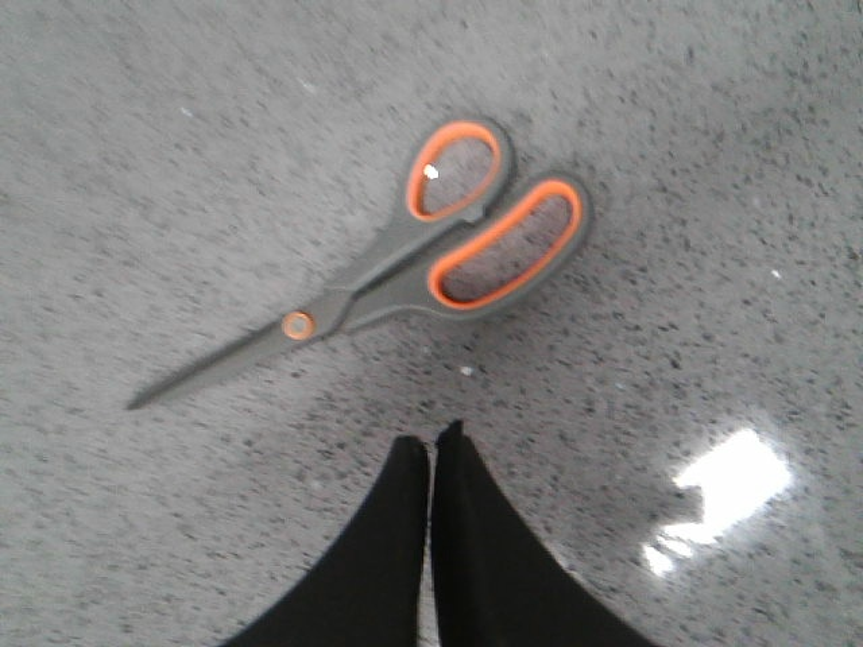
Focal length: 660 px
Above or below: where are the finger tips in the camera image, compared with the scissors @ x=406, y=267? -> below
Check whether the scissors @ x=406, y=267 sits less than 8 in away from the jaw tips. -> yes
